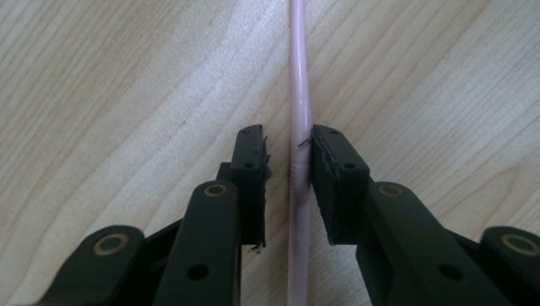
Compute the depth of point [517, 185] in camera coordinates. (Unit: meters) 0.119 meters from the camera.
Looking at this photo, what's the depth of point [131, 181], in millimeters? That's 117 millimeters.
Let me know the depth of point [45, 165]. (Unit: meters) Estimated at 0.115 meters.
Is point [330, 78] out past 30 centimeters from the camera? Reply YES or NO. NO
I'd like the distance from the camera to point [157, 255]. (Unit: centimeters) The depth is 6.7 centimeters.
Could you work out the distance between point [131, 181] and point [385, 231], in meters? It comes to 0.101 meters.
